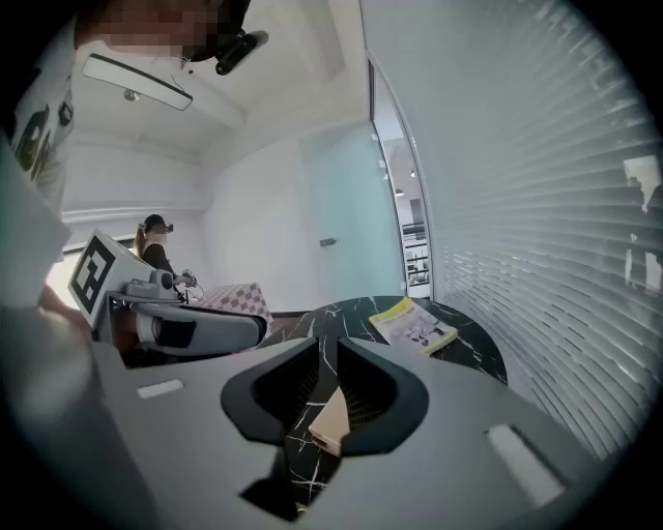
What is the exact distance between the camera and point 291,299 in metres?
2.006

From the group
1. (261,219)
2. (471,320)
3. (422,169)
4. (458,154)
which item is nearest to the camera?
(458,154)

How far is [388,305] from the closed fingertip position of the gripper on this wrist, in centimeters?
61.1

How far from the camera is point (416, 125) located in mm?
520

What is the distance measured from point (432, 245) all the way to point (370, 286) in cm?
107.6

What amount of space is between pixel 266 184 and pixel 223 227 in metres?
0.978

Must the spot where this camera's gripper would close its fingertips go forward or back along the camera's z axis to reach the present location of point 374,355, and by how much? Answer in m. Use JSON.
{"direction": "back", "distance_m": 0.031}

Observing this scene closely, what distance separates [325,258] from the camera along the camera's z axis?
1.773 m

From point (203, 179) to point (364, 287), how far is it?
3051mm

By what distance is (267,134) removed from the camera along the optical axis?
1.647 m

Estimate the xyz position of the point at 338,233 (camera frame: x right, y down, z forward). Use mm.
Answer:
(62, -311, 1686)

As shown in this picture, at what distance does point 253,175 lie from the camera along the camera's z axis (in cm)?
179.1

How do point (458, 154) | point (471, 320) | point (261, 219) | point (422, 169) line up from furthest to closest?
point (261, 219) > point (422, 169) > point (471, 320) > point (458, 154)

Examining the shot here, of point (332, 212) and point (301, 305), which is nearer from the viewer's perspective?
point (332, 212)

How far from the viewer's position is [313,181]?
1.630 m

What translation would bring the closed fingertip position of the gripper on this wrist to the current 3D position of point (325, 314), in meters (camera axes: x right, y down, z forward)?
(-0.025, 0.193, 0.602)

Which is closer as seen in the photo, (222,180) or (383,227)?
(383,227)

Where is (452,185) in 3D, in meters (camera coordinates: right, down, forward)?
(0.427, -0.272, 0.445)

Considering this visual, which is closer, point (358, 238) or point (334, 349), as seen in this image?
point (334, 349)

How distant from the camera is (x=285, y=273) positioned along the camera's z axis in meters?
1.942

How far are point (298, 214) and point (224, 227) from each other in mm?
1271

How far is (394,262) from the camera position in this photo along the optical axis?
1.644 meters

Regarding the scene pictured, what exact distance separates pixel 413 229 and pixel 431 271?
1.189 m

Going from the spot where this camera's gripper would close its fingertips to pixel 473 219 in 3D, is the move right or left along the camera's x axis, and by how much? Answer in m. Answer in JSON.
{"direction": "right", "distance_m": 0.443}

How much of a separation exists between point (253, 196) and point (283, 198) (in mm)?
475

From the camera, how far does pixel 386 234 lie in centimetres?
160.1

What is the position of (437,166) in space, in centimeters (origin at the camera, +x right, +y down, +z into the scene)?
(42.0, -38.3, 49.6)
